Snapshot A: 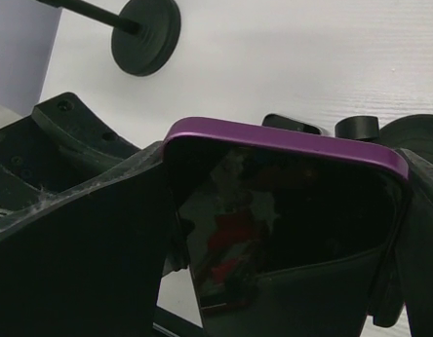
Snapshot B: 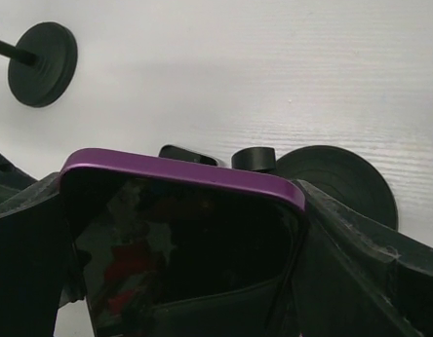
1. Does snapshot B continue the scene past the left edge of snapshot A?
No.
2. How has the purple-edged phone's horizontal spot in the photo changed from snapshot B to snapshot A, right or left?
Right.
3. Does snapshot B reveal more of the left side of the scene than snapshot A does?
No.
